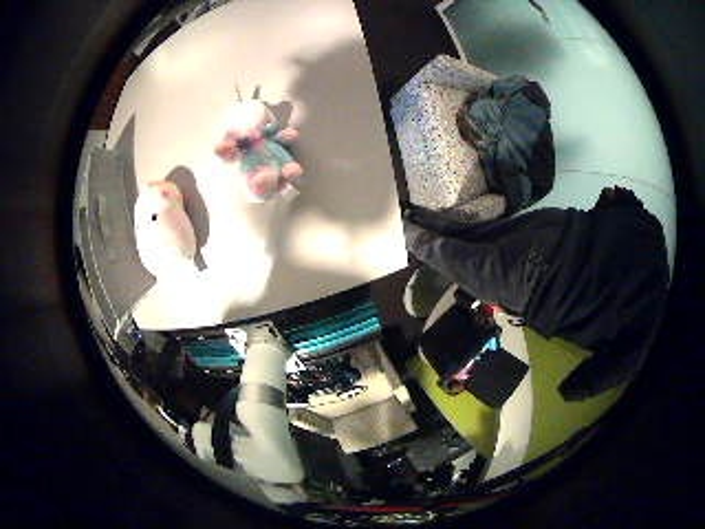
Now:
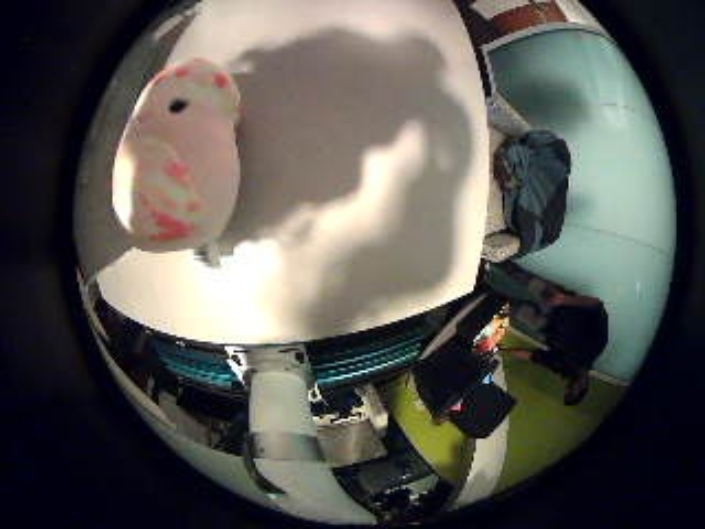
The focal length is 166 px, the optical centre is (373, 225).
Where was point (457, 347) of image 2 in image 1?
[456, 313]
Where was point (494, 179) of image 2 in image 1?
[463, 142]
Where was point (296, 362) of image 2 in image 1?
[270, 335]
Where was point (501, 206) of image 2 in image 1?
[479, 166]
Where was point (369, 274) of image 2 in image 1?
[284, 264]
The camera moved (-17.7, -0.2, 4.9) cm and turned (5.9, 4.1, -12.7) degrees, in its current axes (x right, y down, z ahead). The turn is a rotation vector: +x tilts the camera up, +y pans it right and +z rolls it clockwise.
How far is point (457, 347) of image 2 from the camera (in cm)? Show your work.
Match in image 1: (456, 313)
Lens distortion: too large to triangulate
Depth by eye ≈ 71.0 cm
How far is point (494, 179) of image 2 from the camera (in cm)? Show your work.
Match in image 1: (463, 142)
Lens distortion: too large to triangulate
Depth by eye ≈ 78.2 cm
